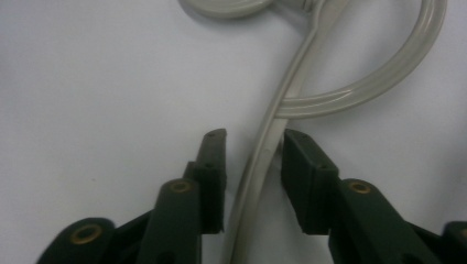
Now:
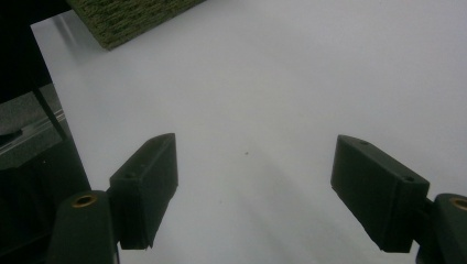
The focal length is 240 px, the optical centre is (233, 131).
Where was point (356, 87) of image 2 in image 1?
[423, 109]
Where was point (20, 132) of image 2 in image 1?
out of view
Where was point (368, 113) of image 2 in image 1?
[441, 183]
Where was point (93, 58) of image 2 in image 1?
out of view
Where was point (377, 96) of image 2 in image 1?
[465, 138]
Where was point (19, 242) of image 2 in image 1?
out of view
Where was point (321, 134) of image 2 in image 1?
hidden
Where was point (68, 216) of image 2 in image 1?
on the gripper
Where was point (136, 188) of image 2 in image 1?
on the gripper
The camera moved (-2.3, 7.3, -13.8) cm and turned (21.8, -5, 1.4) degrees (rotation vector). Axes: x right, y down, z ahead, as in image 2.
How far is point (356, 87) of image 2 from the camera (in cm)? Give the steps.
Same point in image 1: (423, 109)
Lens distortion: small
Corrected for the turn = (423, 109) rotated by (-21.8, 5, -1.4) degrees = (468, 199)
Shift in x = 468 − 356 = 112 px
Pixels from centre = 468 − 233 = 235 px
Depth = (focal length × move right − pixels from centre × move ahead) / shift = (240 × (-2.3) − 235 × (-13.8)) / 112 = (-552 − (-3243)) / 112 = 2691 / 112 = 24.0 cm
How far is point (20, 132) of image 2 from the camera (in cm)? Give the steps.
Same point in image 1: out of view, so can't triangulate
Estimated depth ≈ 115.7 cm
